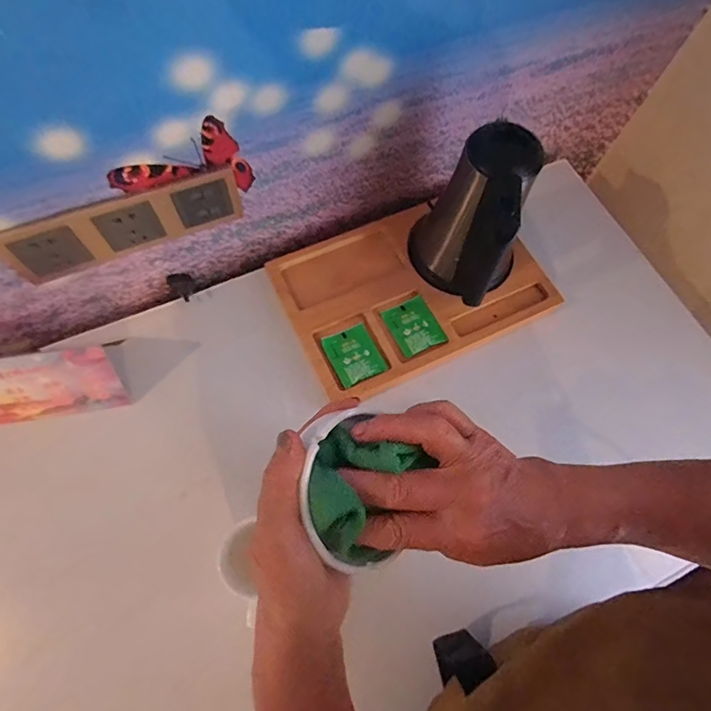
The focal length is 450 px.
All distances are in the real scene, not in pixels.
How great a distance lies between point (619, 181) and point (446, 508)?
73.4 centimetres

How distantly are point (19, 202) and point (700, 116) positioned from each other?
785 mm

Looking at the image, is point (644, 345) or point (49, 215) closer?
point (49, 215)

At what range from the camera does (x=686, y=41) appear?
56.8 centimetres

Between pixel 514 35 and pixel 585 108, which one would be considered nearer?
pixel 514 35

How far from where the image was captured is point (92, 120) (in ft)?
1.24

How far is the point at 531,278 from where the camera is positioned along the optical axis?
2.027ft

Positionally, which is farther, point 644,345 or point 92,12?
point 644,345

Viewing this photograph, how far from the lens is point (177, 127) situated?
41.5 cm

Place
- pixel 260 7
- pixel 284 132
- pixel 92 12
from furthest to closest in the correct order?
pixel 284 132
pixel 260 7
pixel 92 12

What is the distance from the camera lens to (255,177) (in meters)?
0.51

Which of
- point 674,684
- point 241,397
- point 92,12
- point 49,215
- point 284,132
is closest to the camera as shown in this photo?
point 674,684

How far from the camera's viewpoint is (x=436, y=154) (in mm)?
612

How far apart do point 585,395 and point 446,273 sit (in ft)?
0.78

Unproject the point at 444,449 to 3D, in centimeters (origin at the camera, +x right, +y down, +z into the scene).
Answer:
(5.2, 5.4, 26.4)

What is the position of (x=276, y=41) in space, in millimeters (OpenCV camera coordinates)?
(-67, -267, 386)

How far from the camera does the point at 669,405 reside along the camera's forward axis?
581 millimetres

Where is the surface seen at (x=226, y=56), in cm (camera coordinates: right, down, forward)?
(-10.7, -24.9, 37.9)

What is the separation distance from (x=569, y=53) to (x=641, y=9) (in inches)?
3.10

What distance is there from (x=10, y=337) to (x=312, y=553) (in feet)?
1.63

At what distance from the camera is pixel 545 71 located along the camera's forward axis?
0.55 metres

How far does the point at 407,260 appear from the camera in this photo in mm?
615

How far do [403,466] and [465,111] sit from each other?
47.9cm
